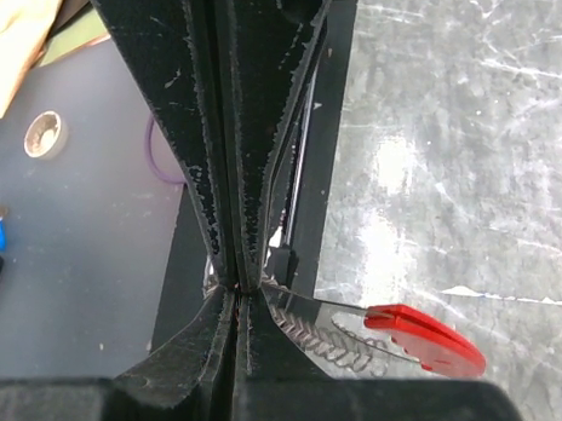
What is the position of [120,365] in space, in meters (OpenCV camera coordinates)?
(-0.158, 0.153, 0.452)

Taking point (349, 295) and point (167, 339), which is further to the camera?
point (167, 339)

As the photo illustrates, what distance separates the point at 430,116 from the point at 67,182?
0.422m

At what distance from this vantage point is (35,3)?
673mm

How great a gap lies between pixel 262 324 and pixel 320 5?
6.5 cm

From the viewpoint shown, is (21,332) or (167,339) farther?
(21,332)

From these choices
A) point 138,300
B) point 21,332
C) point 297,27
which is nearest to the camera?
point 297,27

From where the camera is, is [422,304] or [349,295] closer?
[422,304]

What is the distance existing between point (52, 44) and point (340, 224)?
1.726 ft

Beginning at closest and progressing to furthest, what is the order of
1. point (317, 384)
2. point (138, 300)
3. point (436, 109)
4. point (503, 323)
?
point (317, 384) < point (503, 323) < point (436, 109) < point (138, 300)

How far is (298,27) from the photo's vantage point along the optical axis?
80 mm

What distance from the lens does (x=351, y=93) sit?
454 mm

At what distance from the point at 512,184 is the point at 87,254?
424 millimetres

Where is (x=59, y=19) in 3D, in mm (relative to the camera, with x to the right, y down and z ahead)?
(-321, -277, 683)

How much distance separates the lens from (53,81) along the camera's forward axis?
65.1 centimetres

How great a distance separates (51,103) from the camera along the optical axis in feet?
2.095

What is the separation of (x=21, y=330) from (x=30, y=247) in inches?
3.99

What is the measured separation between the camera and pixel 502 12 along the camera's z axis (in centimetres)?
42.0

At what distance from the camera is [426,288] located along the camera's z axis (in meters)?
0.368

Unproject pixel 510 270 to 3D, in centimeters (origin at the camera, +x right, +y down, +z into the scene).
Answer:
(16.5, 4.4, 34.9)

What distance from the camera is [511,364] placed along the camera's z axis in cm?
32.8

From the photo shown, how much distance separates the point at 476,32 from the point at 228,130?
39.8 centimetres

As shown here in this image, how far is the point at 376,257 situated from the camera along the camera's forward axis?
15.43 inches
